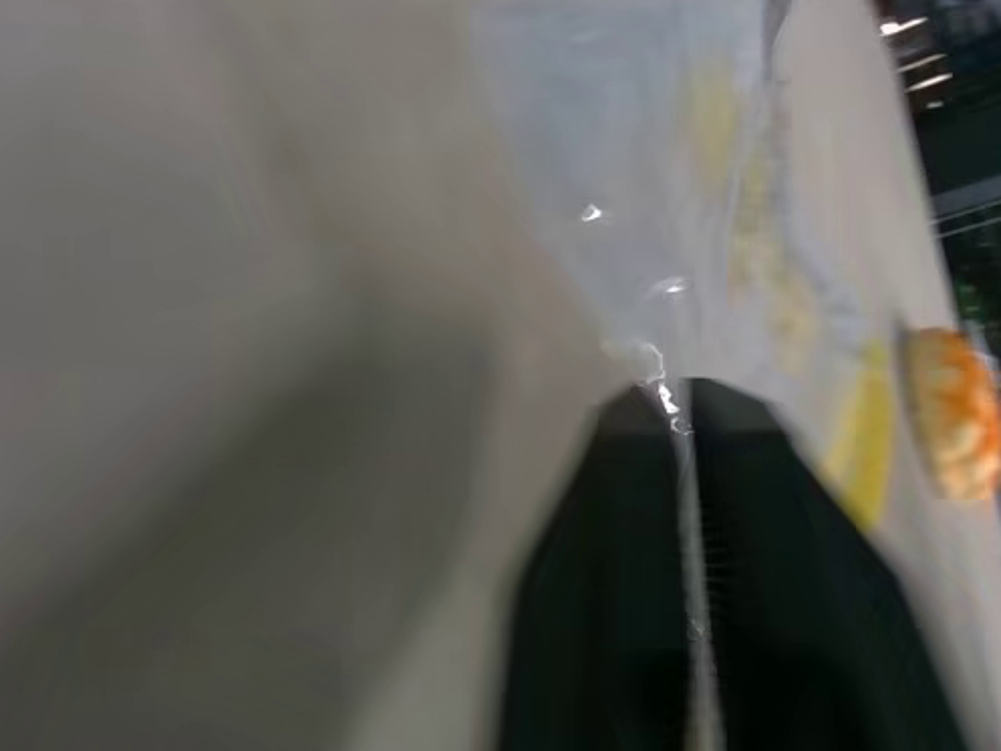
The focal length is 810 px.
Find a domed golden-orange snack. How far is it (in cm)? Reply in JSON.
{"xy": [957, 417], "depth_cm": 39.6}
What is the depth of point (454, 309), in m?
0.10
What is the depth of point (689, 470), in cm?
7.8
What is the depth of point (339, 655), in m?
0.08
